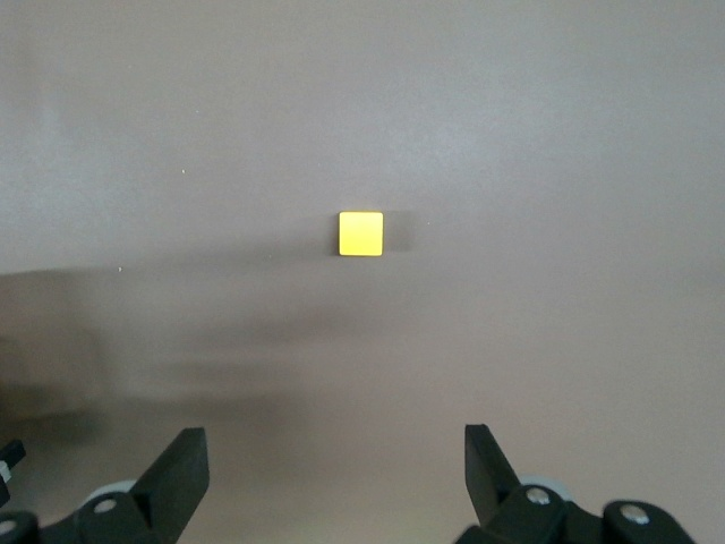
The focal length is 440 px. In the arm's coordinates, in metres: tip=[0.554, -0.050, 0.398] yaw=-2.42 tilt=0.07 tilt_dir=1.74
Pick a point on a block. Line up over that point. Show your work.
Block: at (360, 235)
Going straight down, the gripper lands at: (366, 263)
Gap right in the image ≈ -0.005 m
Gap up in the image ≈ 0.040 m
Image right, in the arm's axes = (cos(yaw), sin(yaw)) = (cos(-2.42), sin(-2.42)) = (-0.751, -0.661)
Image up, in the arm's axes = (-sin(yaw), cos(yaw)) = (0.661, -0.751)
Move = gap right · image right + gap up · image up = -0.005 · (-0.751, -0.661) + 0.040 · (0.661, -0.751) = (0.030, -0.027) m
New position = tip + move = (0.554, -0.050) + (0.030, -0.027) = (0.584, -0.077) m
Distance to move = √(0.030² + (-0.027)²) = 0.040 m
Lined up before the move (within 0.02 m)? 0.040 ≥ 0.02, so no
